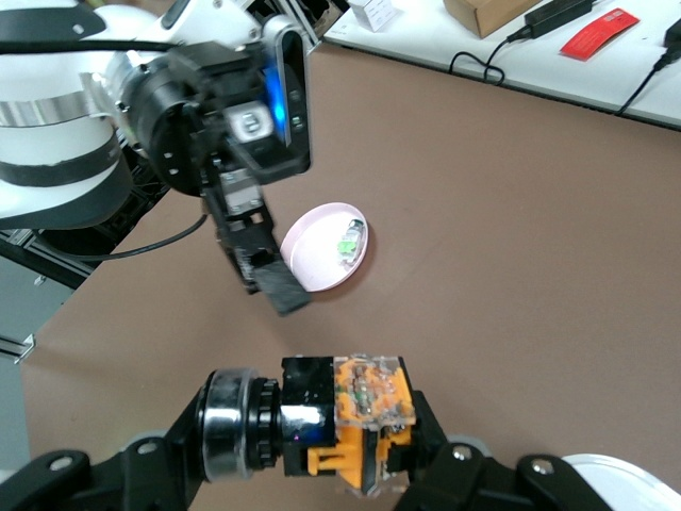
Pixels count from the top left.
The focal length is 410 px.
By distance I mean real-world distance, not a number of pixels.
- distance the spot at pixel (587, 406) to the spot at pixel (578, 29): 0.670 m
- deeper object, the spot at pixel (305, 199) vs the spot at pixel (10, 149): The spot at pixel (305, 199)
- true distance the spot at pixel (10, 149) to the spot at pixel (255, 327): 0.520 m
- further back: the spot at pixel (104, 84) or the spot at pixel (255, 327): The spot at pixel (255, 327)
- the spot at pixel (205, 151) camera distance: 0.251 m
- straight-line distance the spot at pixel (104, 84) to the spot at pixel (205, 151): 0.090 m
